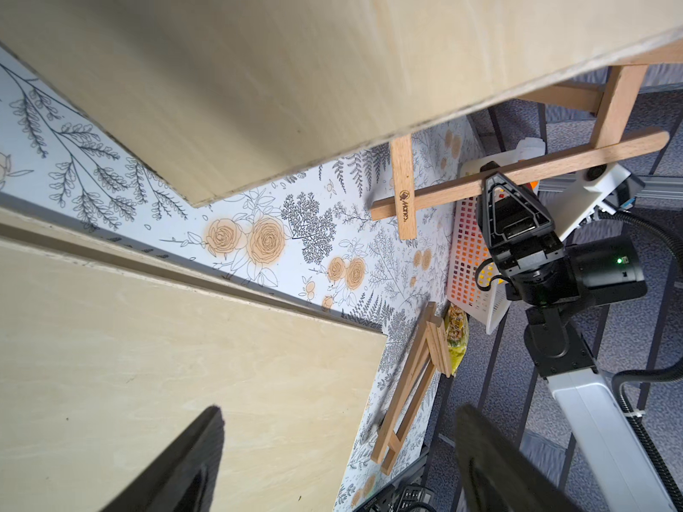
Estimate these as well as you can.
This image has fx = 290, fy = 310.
Determine whether the surface at (623, 306) or the surface at (97, 326) is closer to the camera.
the surface at (97, 326)
Distance of the surface at (182, 266) from camera < 300 millimetres? Answer yes or no.
yes
In this image, which is closer: the surface at (43, 450) or the surface at (126, 57)?
the surface at (126, 57)
Checking: how far is the surface at (97, 326) from the surface at (43, 450)?
66 millimetres
From this vantage point, how far off is the surface at (446, 247)?
598 millimetres
Determine the distance from the surface at (182, 266) to the surface at (36, 265).
73 millimetres
How far away from the viewer does the surface at (36, 265) sit?
138 millimetres
